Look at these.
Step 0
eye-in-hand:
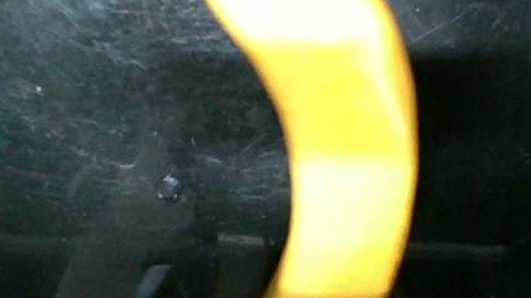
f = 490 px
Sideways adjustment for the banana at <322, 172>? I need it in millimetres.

13 right

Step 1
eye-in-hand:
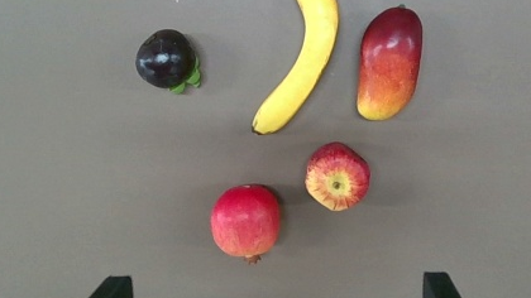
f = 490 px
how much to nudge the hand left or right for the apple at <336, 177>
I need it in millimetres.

35 right

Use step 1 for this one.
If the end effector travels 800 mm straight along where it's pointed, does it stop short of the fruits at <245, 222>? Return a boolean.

False

